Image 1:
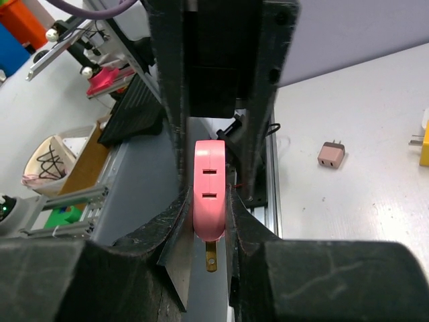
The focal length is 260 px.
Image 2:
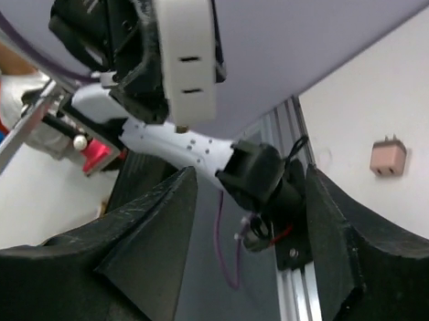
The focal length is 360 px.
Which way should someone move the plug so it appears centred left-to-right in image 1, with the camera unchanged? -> left
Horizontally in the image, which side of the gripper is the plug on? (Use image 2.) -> right
